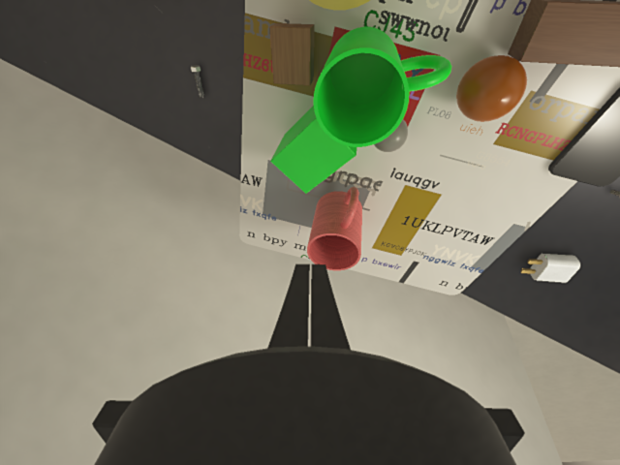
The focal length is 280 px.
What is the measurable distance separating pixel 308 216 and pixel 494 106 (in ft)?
0.880

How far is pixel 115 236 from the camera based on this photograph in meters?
0.568

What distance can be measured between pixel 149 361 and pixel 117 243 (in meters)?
0.248

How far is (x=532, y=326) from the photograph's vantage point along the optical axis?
0.540 meters

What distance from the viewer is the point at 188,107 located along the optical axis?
34.7cm

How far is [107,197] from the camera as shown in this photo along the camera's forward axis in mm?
612

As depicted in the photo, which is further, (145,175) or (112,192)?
(145,175)

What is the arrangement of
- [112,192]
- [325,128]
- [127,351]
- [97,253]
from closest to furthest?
[325,128]
[127,351]
[97,253]
[112,192]

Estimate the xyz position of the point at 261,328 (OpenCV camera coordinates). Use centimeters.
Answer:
(-10.5, 20.6, 59.3)

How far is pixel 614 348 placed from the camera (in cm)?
54.6

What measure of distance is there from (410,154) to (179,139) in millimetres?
307

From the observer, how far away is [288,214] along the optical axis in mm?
441

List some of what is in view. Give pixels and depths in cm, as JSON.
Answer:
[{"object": "mug", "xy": [369, 87], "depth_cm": 29.6}, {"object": "ball", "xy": [394, 139], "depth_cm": 29.4}, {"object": "bolt", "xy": [198, 79], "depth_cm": 31.6}, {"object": "block", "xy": [310, 153], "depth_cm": 28.5}]

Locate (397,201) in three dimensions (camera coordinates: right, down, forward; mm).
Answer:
(124, -43, 393)

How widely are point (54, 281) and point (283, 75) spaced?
51.3cm

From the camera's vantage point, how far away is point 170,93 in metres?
0.339

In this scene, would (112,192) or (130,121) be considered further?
(112,192)

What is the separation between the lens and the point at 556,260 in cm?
39.9
